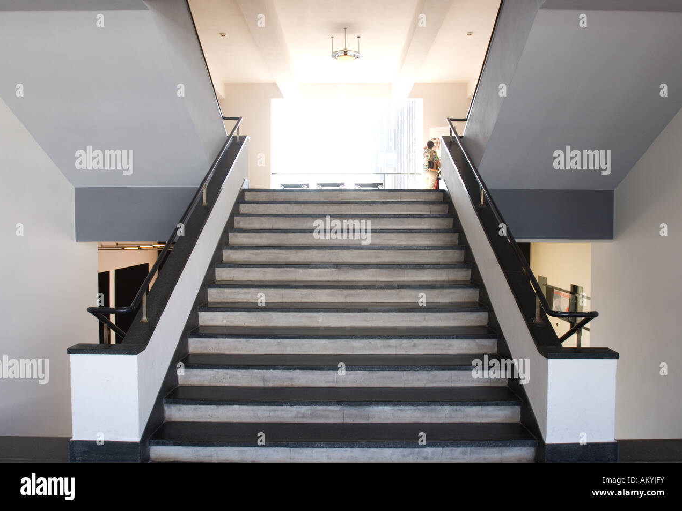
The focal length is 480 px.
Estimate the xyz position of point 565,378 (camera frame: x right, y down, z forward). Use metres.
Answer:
(1.40, 0.76, 2.95)

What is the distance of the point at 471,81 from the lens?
1171cm

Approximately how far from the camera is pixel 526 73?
4.09m

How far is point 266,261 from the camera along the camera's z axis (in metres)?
5.01

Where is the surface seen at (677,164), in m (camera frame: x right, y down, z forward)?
(3.18, -0.86, 4.49)

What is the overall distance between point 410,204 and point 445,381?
2.68 m

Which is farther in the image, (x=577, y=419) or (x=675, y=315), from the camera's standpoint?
(x=675, y=315)

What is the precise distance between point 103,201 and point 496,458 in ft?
16.3

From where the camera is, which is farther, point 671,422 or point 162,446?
point 671,422

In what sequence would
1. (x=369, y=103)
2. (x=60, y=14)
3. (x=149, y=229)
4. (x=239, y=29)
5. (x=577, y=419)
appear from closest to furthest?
(x=577, y=419), (x=60, y=14), (x=149, y=229), (x=239, y=29), (x=369, y=103)

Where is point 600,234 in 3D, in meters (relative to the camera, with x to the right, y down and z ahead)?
(3.07, -0.25, 5.61)

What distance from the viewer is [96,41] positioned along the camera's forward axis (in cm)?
386

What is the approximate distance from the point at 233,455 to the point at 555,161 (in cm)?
431

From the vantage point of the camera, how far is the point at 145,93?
4.36m

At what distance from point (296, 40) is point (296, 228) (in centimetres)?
548

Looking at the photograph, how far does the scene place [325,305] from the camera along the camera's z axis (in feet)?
14.6

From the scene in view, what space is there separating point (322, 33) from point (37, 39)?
594 cm

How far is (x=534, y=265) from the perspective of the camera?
10.3 meters

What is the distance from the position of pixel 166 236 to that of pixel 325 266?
2.15 meters

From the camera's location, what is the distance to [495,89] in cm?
459

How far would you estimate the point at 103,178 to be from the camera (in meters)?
5.45

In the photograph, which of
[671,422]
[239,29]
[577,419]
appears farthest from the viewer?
[239,29]
